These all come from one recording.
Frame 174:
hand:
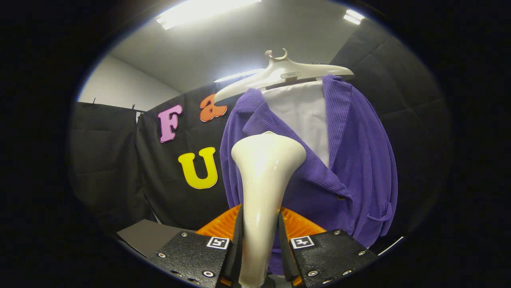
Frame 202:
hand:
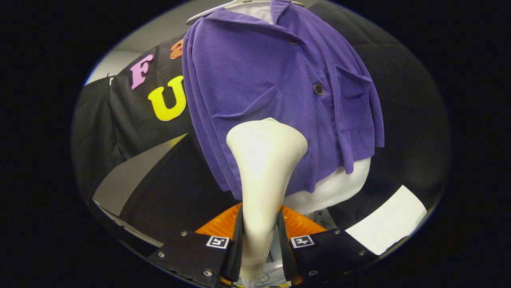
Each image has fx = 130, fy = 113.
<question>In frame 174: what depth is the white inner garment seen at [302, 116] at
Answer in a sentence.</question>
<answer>The camera depth at the white inner garment seen at [302, 116] is 23.0 cm.</answer>
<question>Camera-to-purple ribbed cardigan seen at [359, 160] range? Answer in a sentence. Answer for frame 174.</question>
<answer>The purple ribbed cardigan seen at [359, 160] is at a depth of 18.8 cm.</answer>
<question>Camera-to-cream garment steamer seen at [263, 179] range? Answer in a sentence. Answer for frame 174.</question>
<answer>Measured from the camera, the cream garment steamer seen at [263, 179] is 12.3 cm away.</answer>
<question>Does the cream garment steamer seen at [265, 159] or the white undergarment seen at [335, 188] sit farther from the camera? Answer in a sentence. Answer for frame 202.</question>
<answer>Measured from the camera, the farther of the cream garment steamer seen at [265, 159] and the white undergarment seen at [335, 188] is the white undergarment.</answer>
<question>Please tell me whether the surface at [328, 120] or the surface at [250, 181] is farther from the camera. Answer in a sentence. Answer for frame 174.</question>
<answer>Measured from the camera, the farther of the surface at [328, 120] and the surface at [250, 181] is the surface at [328, 120].</answer>
